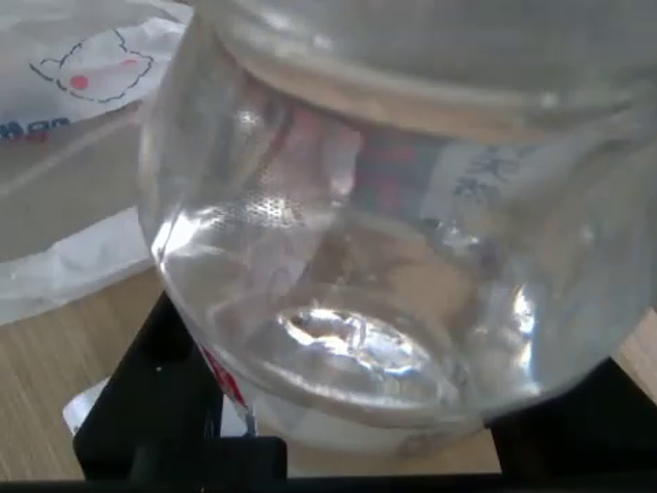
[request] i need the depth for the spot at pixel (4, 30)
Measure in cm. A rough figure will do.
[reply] 31 centimeters
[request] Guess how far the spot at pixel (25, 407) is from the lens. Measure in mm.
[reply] 284 millimeters
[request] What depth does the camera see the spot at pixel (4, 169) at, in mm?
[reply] 341 millimeters
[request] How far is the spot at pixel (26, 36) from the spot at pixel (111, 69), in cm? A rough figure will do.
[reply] 6 centimeters
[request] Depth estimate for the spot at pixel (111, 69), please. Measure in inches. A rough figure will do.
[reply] 14 inches
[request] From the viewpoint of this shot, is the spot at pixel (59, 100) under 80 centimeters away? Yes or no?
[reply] Yes
